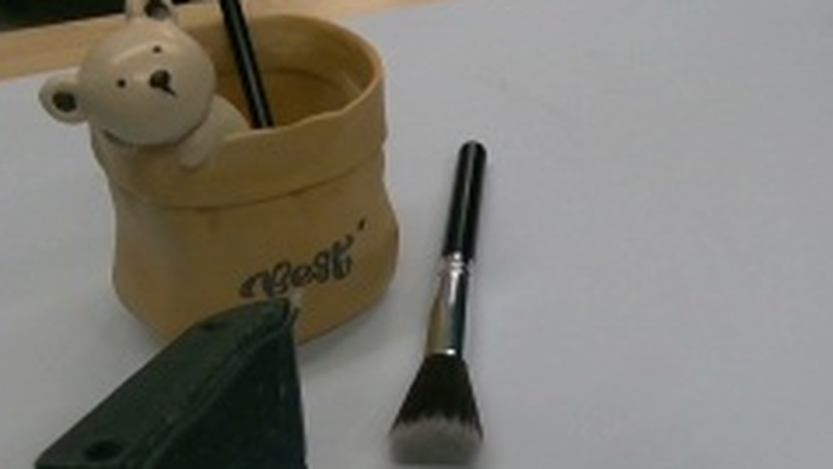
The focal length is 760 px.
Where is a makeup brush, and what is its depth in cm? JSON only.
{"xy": [435, 432], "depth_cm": 20.4}
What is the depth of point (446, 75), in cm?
36.9
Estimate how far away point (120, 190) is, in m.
0.191
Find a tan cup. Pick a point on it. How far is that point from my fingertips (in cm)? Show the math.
Where the fingertips would meet: pixel (590, 344), depth ≈ 11.4 cm
Tan cup: pixel (260, 225), depth ≈ 19.9 cm
Ahead = object depth - fingertip depth = 19.9 - 11.4 = 8.5 cm
Right of the fingertips ≈ -7.9 cm
Down from the fingertips ≈ -2.5 cm
Total distance = √(ahead² + right² + down²) = √(8.5² + (-7.9)² + (-2.5)²) = 11.9 cm
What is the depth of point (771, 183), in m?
0.324
